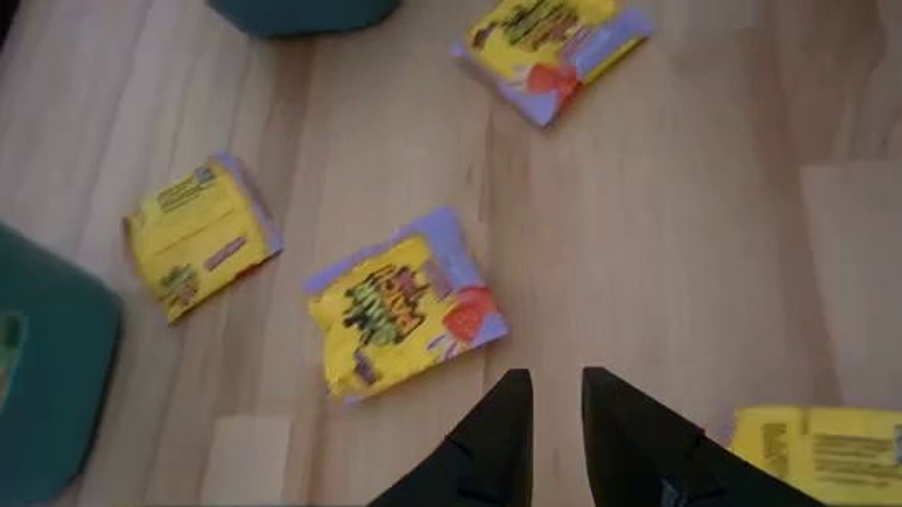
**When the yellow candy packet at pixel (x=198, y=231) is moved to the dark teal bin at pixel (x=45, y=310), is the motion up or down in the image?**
Down.

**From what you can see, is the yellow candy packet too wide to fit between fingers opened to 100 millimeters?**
No.

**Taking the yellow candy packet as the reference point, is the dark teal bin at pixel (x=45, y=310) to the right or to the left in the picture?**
Left.

